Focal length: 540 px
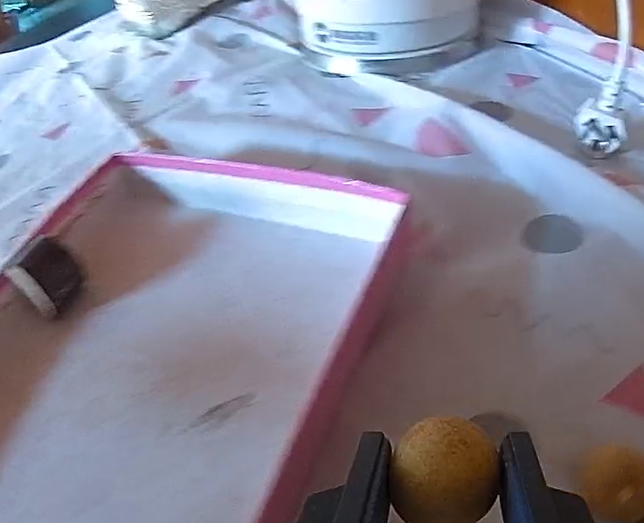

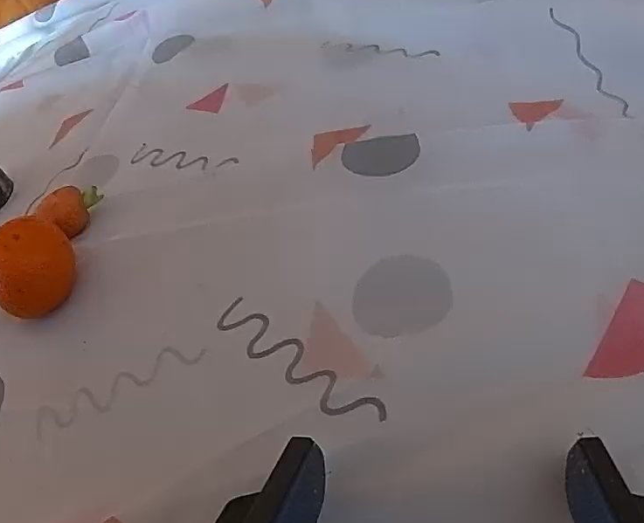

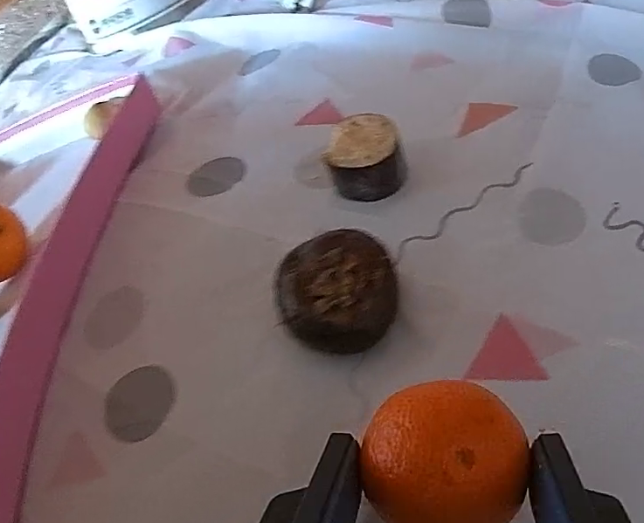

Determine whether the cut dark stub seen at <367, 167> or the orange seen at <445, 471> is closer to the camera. The orange.
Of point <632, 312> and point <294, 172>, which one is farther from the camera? Point <294, 172>.
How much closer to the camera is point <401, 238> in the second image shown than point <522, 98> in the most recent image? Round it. 8 cm.
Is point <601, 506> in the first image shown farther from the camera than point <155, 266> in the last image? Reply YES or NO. NO.
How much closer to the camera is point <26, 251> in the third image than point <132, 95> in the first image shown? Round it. 18 cm.
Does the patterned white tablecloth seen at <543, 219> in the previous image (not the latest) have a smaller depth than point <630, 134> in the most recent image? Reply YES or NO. YES.
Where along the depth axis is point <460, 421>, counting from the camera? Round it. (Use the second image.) 13 cm.
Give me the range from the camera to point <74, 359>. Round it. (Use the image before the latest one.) 17 cm.
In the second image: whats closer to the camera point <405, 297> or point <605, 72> Point <405, 297>.
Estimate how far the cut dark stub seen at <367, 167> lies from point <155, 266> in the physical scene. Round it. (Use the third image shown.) 10 cm.
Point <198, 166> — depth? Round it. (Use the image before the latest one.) 23 cm.
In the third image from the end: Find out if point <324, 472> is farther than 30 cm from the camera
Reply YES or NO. NO.
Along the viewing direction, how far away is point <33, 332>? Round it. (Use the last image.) 20 cm.
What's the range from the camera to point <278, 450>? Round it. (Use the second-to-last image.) 13 cm.
